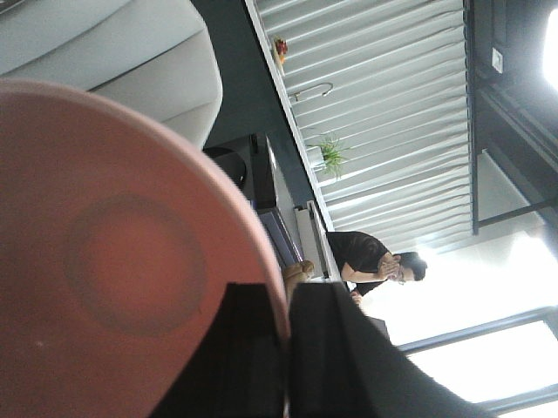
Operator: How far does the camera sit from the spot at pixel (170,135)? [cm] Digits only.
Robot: 10.4
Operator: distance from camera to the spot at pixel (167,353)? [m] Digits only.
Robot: 0.163
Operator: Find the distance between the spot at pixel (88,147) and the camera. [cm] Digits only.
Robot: 13.2
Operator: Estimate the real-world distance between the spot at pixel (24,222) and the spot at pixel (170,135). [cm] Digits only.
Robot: 8.4
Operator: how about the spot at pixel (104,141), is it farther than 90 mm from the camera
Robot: yes
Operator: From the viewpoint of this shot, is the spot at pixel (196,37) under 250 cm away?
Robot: yes
